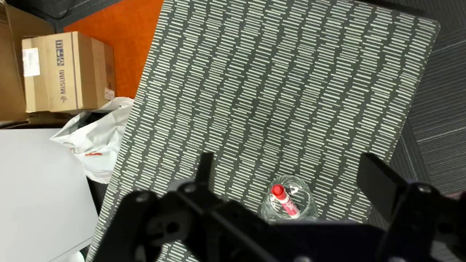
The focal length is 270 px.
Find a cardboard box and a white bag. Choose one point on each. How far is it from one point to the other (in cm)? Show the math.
Cardboard box: at (67, 58), depth ≈ 97.3 cm
White bag: at (93, 140), depth ≈ 92.5 cm
Offset in the image plane ≈ 32.0 cm
Depth offset = 97.3 − 92.5 = 4.8 cm
Distance = √(offset in the image plane² + depth offset²) = √(32.0² + 4.8²) = 32.4 cm
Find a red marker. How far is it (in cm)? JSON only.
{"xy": [279, 192], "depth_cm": 37.0}
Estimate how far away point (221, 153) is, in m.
0.492
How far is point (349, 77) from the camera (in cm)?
45.0
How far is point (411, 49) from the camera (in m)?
0.434
